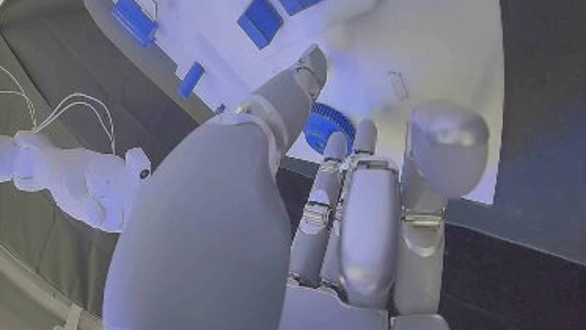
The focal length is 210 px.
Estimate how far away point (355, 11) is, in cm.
8.8
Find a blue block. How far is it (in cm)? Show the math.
Pixel: (260, 19)
Opposite edges: (249, 7), (274, 37)
Span in the image = sqrt((274 - 249)**2 + (37 - 7)**2) = 39 px
Physical span ~ 2.0 cm
Distance = focal length * physical span / span in the image = 210 * 2.0 / 39 = 10.8 cm
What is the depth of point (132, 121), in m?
1.091
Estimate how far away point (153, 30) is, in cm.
24.5
